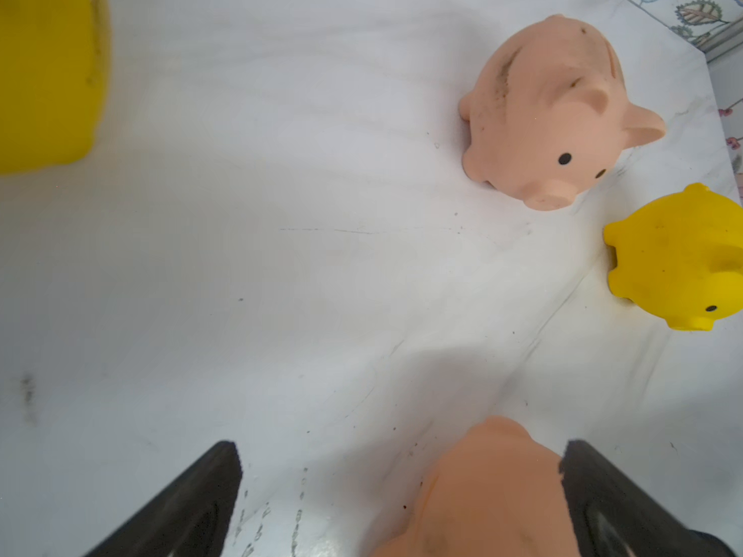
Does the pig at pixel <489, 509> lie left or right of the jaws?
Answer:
right
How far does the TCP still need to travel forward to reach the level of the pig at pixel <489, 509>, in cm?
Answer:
approximately 2.5 centimeters
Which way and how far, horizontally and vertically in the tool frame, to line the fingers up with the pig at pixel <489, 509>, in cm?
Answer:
right 3.8 centimeters, then down 6.6 centimeters
